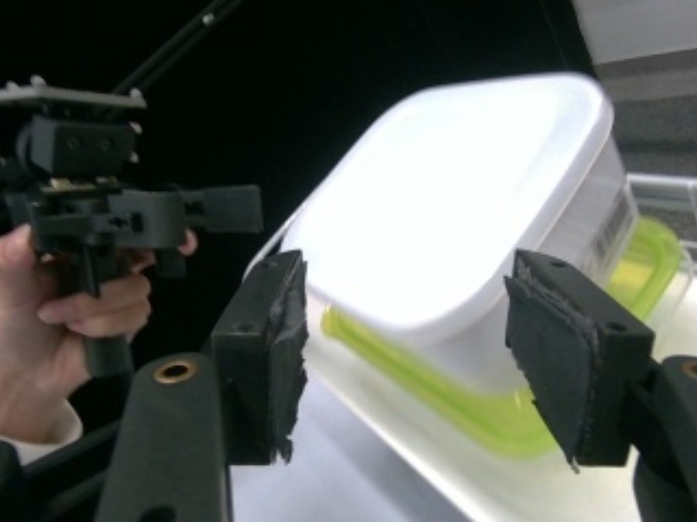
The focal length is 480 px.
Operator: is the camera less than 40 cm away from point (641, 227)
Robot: Yes
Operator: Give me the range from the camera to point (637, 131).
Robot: 144.1 cm
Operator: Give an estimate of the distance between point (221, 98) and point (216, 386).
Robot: 115.3 cm
